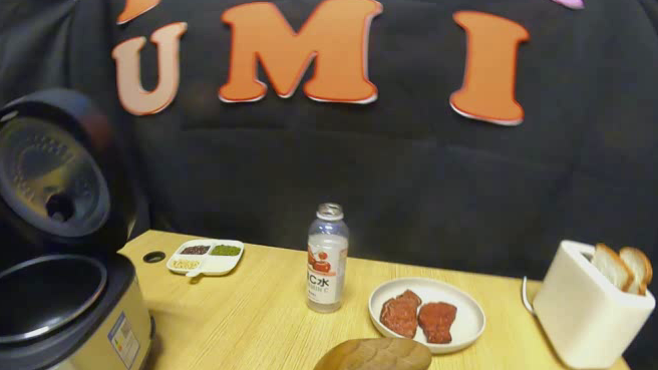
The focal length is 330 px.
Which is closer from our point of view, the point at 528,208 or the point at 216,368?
the point at 216,368

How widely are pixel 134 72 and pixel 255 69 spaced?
41.5 centimetres

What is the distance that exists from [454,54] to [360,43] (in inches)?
7.72

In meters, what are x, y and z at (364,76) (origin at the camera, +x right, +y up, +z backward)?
(0.075, 0.266, -0.654)

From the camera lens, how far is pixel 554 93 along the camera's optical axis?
1.846ft

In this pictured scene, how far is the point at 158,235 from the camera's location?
850mm

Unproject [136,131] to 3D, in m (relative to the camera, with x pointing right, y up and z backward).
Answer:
(-0.560, 0.214, -0.838)

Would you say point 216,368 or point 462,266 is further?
point 462,266

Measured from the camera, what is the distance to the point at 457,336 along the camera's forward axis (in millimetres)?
422

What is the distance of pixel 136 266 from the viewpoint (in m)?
0.638

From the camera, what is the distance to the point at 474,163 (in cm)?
64.6

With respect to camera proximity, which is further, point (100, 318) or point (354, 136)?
point (354, 136)

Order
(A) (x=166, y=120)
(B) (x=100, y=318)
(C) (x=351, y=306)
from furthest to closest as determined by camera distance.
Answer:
(A) (x=166, y=120), (C) (x=351, y=306), (B) (x=100, y=318)

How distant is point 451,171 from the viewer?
0.663 meters

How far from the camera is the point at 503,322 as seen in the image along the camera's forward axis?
467 millimetres

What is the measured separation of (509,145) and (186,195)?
82.3 centimetres

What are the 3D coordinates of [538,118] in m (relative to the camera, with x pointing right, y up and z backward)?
(0.446, 0.194, -0.587)

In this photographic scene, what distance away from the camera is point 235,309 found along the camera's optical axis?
49.7cm

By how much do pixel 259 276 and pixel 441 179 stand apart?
1.482 feet

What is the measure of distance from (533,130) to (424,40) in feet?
1.017

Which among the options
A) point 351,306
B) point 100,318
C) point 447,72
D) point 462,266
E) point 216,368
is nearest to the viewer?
point 100,318

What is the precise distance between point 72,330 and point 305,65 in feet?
2.218

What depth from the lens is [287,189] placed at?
2.508ft
